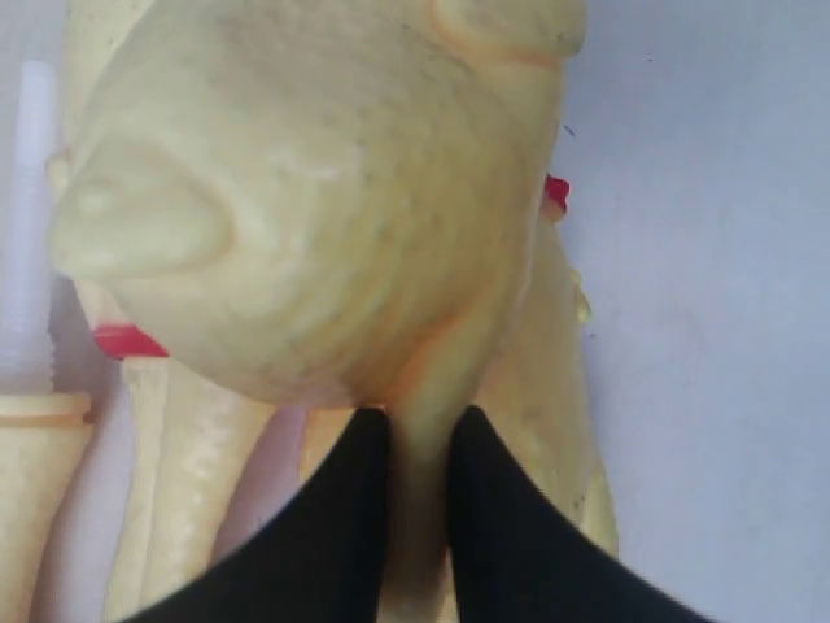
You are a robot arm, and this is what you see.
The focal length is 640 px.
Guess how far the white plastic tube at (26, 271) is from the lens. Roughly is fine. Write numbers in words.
Twenty-two centimetres
